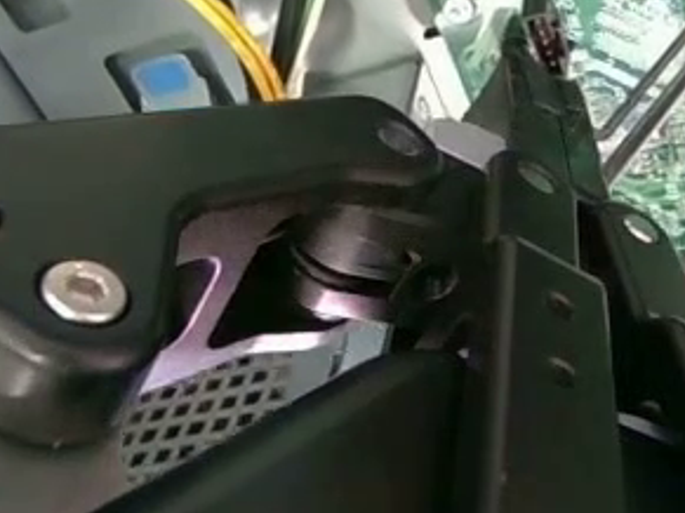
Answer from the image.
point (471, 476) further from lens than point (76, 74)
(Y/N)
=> N
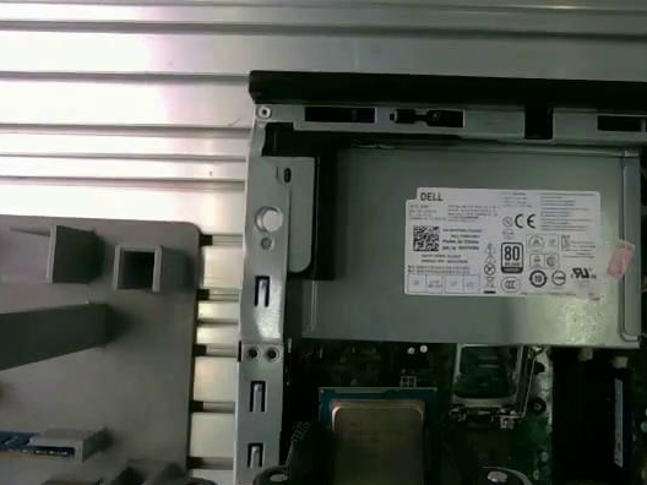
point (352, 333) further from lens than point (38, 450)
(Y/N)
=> N
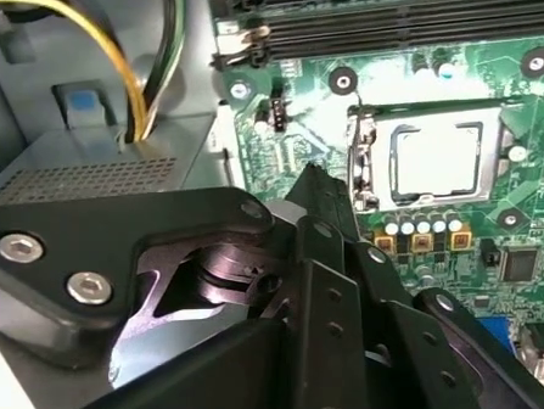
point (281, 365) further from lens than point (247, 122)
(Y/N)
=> N
